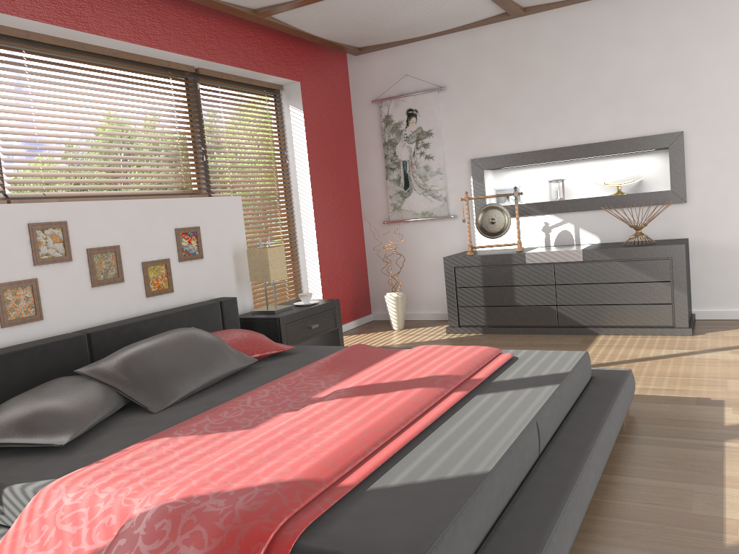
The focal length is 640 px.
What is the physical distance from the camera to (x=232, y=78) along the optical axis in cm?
467

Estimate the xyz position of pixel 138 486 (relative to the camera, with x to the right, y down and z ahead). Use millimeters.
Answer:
(-617, 559, 1708)

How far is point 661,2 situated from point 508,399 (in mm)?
3673

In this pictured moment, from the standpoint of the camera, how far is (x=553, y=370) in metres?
2.55

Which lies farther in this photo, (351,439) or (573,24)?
(573,24)

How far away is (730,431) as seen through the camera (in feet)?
8.40

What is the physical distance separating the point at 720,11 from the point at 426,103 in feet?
7.33

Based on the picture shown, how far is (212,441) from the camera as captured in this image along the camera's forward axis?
2.02m

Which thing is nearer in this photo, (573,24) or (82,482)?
(82,482)

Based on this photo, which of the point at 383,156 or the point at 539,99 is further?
the point at 383,156

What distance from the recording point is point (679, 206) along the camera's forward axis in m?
4.66

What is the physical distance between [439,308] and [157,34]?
3.16m

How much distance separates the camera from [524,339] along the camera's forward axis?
459 centimetres

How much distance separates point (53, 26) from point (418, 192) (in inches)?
125

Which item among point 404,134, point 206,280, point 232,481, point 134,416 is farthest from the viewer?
point 404,134

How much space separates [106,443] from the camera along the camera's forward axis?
217cm

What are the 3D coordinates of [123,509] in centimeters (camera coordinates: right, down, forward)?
(-62, 59, 161)

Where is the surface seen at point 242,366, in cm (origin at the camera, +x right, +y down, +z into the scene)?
(-59, 42, 300)

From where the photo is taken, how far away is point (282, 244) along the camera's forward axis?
526 centimetres

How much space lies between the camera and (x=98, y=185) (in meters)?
3.73

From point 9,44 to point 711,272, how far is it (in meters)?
4.66

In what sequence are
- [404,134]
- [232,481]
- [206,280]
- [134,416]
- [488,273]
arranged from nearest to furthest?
[232,481]
[134,416]
[206,280]
[488,273]
[404,134]

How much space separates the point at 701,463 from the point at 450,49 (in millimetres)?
4007
